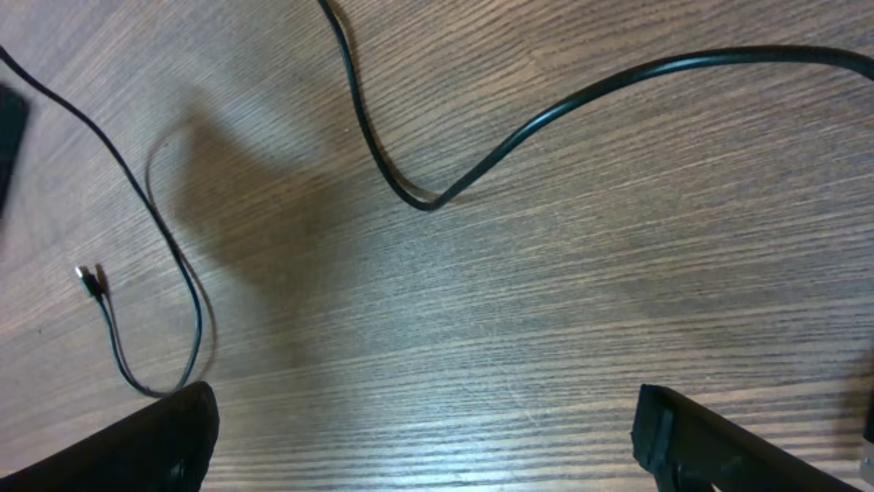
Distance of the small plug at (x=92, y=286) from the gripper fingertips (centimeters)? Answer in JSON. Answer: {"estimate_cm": 32.6}
